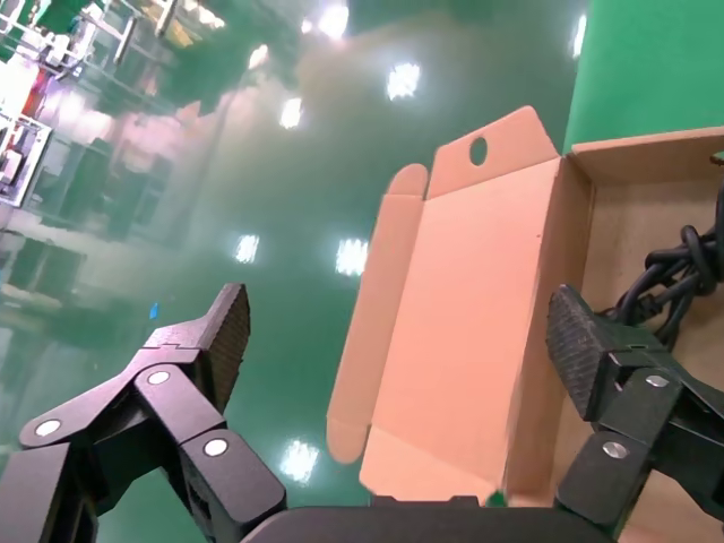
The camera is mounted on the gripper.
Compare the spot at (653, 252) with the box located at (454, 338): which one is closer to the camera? the spot at (653, 252)
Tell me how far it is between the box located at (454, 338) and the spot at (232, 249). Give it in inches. roughly 17.8 inches
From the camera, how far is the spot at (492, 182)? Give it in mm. roughly 391 millimetres
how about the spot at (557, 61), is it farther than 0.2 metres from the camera yes
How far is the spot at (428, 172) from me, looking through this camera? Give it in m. roughly 0.475 metres
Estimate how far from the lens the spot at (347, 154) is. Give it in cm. roughly 59.0 centimetres
